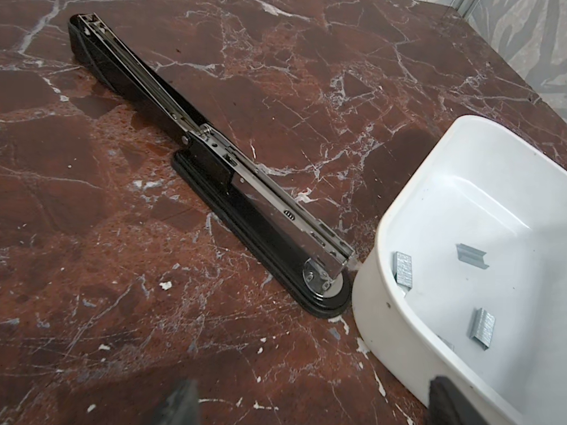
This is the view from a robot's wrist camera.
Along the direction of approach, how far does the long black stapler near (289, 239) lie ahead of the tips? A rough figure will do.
15 cm.
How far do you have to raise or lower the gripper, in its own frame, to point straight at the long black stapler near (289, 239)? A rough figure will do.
Down 6 cm.
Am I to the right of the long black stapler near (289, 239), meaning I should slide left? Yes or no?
Yes.
